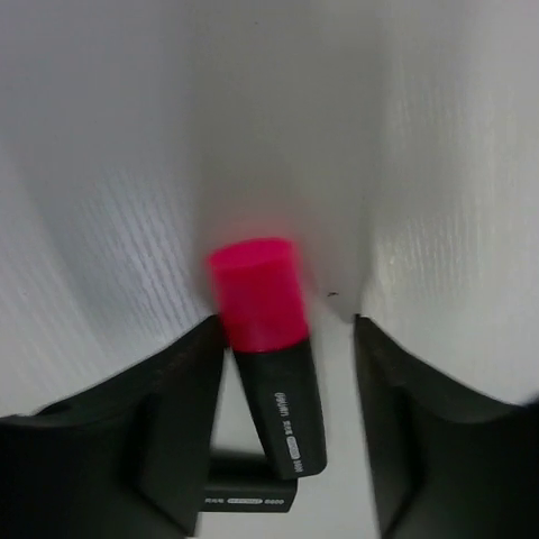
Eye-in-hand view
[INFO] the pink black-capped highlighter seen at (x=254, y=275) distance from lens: 13 cm
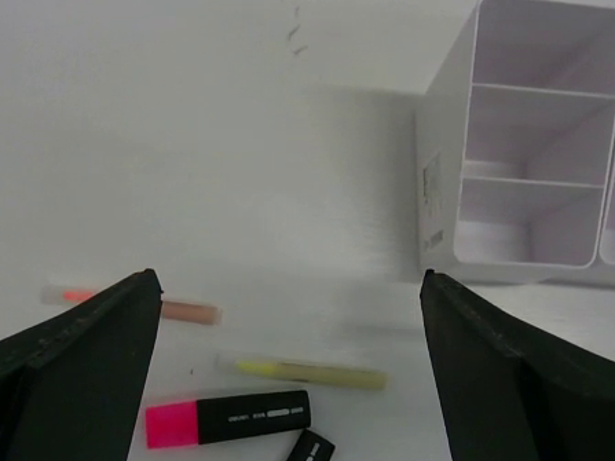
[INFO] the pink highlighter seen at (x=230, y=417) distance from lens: 34 cm
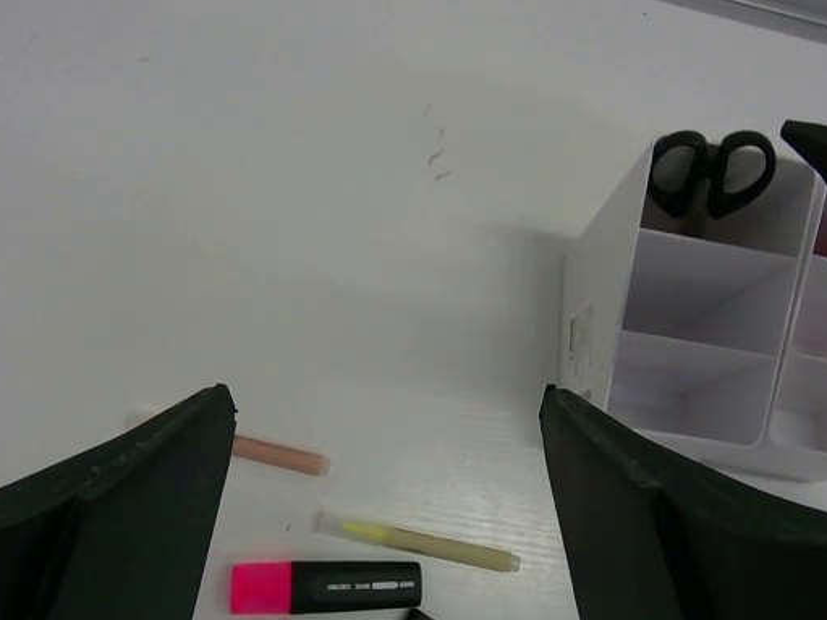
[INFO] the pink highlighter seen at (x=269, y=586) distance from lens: 34 cm
